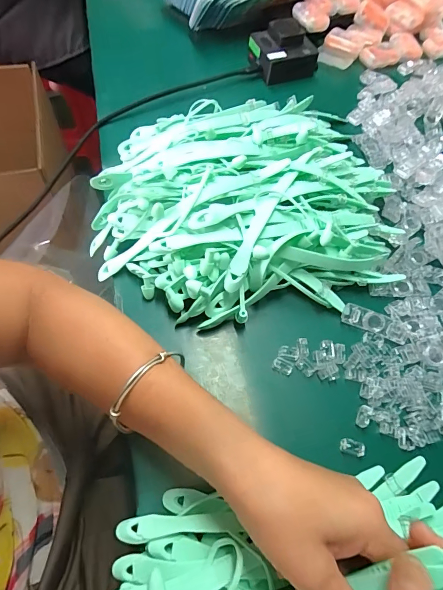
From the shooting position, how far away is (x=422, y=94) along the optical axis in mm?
492

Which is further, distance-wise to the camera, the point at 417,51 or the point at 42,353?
the point at 417,51

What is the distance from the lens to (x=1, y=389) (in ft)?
1.33

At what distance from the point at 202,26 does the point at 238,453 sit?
584mm

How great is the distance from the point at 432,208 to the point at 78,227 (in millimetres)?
667

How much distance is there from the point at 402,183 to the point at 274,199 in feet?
0.59

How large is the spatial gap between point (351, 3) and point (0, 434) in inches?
28.65

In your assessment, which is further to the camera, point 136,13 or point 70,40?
point 70,40

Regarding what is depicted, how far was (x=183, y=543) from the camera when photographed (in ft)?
0.80

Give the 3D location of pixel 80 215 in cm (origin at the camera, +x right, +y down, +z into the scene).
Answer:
(-30.0, -16.9, 77.8)

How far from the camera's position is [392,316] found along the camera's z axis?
34.9 cm

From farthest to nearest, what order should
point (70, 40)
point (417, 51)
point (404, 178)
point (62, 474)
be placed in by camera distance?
point (70, 40) → point (417, 51) → point (404, 178) → point (62, 474)

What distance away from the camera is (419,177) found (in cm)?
41.7

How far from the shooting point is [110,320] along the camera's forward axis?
26.2cm

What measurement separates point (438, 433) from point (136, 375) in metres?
0.25

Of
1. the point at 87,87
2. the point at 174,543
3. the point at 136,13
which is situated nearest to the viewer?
the point at 174,543

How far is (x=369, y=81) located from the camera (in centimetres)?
51.1

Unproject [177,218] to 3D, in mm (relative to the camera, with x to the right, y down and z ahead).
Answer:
(-39, -69, 330)

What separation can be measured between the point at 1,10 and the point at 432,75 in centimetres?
88.1

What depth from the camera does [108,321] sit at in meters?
0.26

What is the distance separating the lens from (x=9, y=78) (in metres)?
0.84

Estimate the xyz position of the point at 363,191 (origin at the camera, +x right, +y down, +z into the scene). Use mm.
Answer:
(150, -109, 388)
